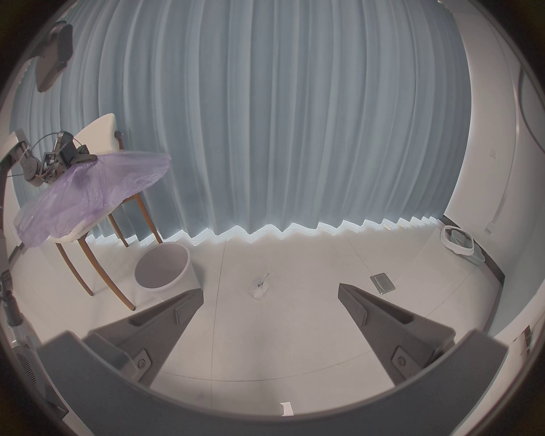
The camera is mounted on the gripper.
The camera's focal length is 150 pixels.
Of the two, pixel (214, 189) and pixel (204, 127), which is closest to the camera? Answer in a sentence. Looking at pixel (214, 189) and pixel (204, 127), what sits nearer the lens is pixel (204, 127).
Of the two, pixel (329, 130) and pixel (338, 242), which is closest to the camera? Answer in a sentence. Looking at pixel (329, 130) and pixel (338, 242), what sits nearer the lens is pixel (329, 130).
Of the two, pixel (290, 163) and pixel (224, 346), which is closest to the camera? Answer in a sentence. Looking at pixel (290, 163) and pixel (224, 346), what sits nearer the lens is pixel (224, 346).
